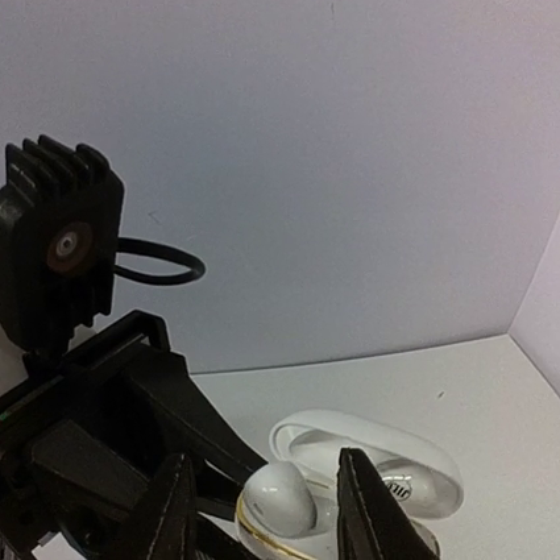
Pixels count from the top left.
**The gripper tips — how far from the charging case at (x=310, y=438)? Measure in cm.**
2.2 cm

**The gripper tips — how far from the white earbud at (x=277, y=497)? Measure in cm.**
1.4 cm

